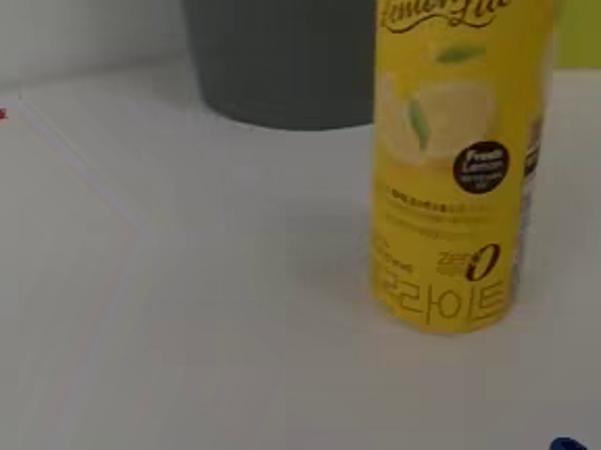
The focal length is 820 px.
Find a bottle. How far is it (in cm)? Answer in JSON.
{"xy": [462, 130], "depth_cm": 28.8}
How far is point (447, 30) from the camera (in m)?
0.270
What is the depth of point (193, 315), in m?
0.361
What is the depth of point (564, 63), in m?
0.573
